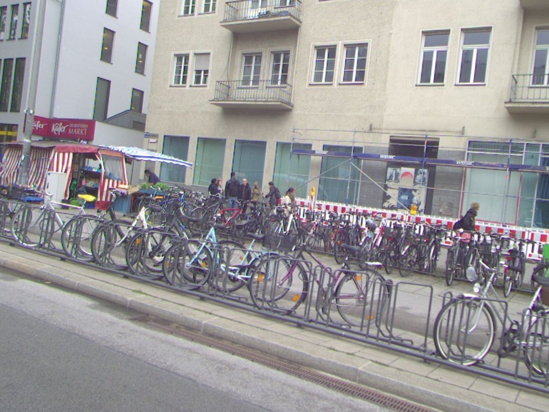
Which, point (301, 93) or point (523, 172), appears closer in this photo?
point (523, 172)

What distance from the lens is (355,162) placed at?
21.9 m

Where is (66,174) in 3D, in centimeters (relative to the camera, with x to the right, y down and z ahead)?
(-679, -99, 1632)

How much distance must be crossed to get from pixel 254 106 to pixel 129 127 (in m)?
13.8

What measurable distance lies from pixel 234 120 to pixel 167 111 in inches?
200

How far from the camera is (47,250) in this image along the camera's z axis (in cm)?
827

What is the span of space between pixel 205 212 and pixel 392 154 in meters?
10.6

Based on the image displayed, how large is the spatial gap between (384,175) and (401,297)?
523 inches

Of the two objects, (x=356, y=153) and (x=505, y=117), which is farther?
(x=356, y=153)

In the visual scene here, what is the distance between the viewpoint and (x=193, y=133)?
2689cm

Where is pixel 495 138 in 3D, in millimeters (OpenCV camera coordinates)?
(8424, -2488, 18016)

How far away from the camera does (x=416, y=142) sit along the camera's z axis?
1992 centimetres

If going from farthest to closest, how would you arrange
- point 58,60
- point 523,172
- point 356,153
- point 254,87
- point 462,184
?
point 58,60, point 254,87, point 356,153, point 462,184, point 523,172

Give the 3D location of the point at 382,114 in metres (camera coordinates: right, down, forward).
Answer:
(4.73, -3.83, 20.79)

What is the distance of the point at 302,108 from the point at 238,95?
427cm

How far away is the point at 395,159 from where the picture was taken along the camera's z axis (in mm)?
19225

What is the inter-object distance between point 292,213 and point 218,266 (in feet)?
20.1

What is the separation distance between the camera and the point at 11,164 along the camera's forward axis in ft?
63.0

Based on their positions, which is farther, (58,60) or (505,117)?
(58,60)

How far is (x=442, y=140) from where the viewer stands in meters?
19.3

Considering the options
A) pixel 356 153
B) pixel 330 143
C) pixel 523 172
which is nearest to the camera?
pixel 523 172

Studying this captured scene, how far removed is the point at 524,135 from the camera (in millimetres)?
17621

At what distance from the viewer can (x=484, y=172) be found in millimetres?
19063
